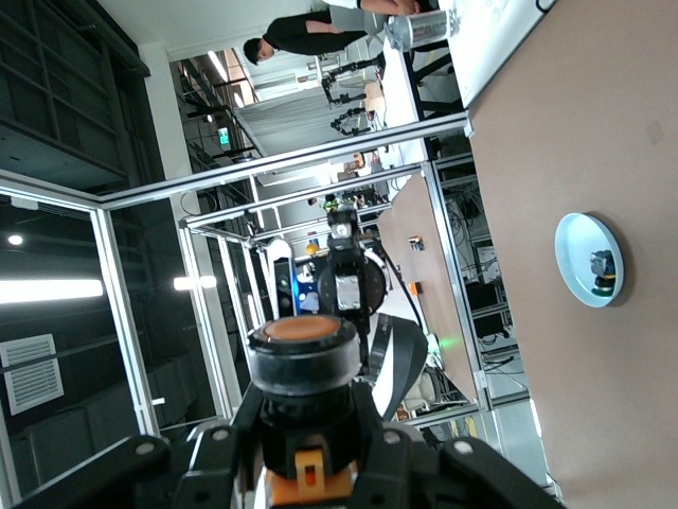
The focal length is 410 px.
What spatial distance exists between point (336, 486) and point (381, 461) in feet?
0.09

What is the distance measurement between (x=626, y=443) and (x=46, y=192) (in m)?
1.43

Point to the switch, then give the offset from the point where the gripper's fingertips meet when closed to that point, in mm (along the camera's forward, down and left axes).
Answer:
[303, 408], offset (-42, -14, 1)

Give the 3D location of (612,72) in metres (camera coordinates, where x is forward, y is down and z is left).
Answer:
(0.624, -0.282, -0.417)

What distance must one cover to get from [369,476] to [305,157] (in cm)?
120.5

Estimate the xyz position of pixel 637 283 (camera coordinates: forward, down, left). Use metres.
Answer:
(0.676, 0.045, -0.492)

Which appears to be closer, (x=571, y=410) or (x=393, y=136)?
(x=571, y=410)

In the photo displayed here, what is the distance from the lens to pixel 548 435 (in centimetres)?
117.6

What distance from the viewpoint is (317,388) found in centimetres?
12.0

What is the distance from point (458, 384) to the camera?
2.21 metres

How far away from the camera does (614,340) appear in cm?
76.9

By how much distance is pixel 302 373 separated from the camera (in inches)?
4.67

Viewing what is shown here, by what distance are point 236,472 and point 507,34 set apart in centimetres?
103.4

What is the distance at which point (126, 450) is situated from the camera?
10.7 centimetres

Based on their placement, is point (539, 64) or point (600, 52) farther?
point (539, 64)

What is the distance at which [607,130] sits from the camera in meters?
0.66

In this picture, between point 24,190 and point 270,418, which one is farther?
point 24,190

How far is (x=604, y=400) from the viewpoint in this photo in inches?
33.48
